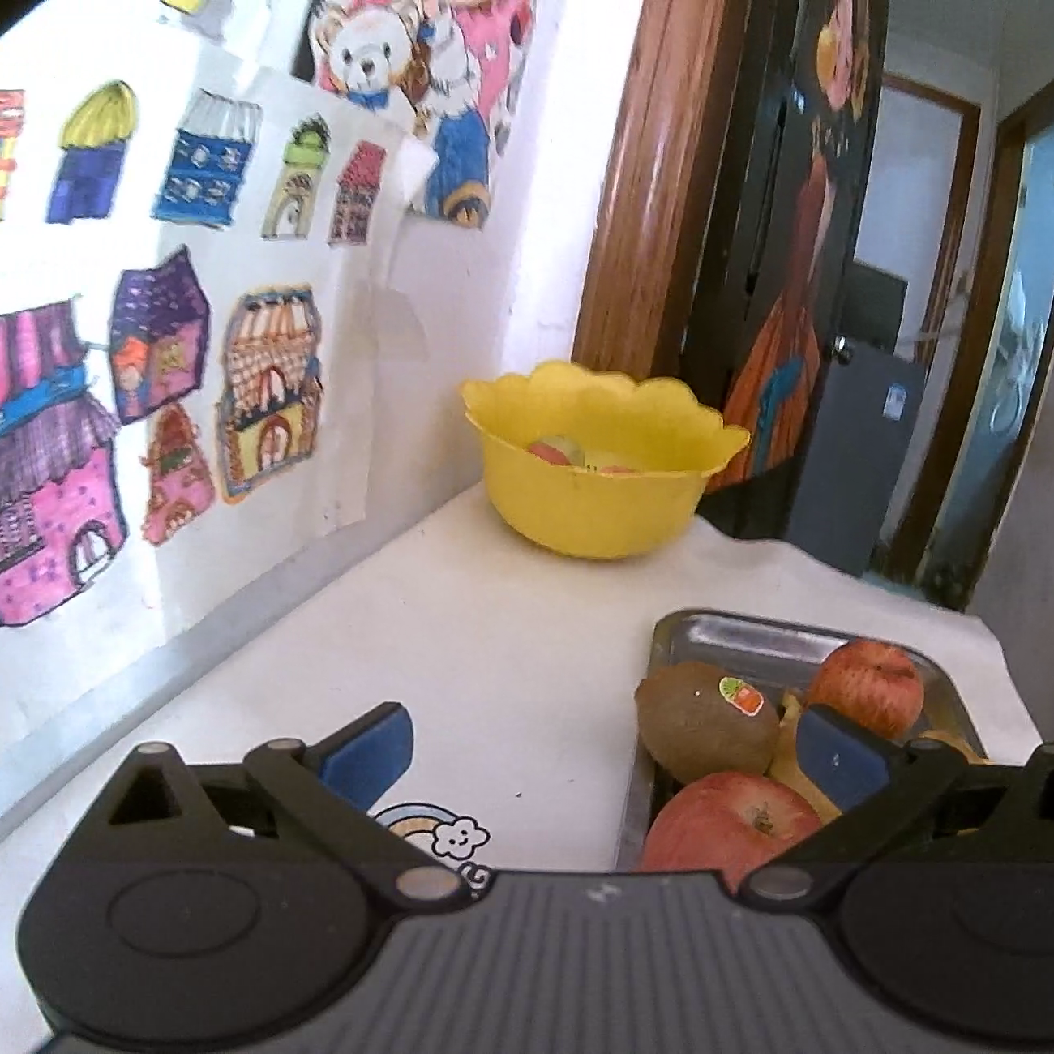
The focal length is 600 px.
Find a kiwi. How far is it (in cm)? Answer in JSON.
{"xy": [696, 734], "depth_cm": 23.8}
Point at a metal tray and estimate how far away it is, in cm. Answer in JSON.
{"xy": [777, 657], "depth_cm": 37.7}
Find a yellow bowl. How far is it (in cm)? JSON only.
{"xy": [651, 426], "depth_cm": 53.2}
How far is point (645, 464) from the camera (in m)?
0.541
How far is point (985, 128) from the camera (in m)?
1.582
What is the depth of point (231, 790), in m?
0.074
